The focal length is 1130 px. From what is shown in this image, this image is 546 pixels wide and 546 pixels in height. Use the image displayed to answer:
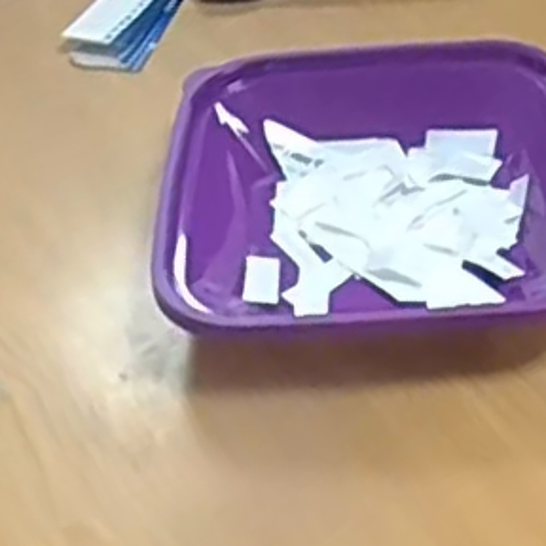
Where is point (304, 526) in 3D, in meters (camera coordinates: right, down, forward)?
(0.011, 0.091, 0.403)

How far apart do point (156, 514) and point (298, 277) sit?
0.13m

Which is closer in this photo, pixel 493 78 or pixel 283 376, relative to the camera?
pixel 283 376

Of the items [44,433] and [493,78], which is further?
[493,78]

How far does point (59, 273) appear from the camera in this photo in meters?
0.51

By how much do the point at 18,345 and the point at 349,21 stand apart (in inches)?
10.83

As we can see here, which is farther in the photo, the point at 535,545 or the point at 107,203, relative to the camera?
the point at 107,203

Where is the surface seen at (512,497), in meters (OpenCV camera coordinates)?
(0.087, 0.081, 0.400)

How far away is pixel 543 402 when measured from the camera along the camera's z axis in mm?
431

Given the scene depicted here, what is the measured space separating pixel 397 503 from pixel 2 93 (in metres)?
0.34

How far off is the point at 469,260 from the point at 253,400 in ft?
0.38

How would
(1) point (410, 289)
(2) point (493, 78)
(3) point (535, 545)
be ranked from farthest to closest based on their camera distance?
(2) point (493, 78) → (1) point (410, 289) → (3) point (535, 545)

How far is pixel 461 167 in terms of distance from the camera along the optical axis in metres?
0.53

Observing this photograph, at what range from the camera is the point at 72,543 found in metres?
0.41

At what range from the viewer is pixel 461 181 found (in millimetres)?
520

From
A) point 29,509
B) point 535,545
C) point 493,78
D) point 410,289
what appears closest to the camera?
point 535,545

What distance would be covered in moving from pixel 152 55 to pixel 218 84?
0.12 meters

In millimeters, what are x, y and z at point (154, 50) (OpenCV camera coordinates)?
(-65, -124, 639)

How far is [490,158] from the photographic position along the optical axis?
52.6 centimetres

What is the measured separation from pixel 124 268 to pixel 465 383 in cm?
16.2

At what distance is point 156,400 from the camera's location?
0.45m

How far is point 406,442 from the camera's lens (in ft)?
1.39

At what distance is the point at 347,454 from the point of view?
1.386 ft
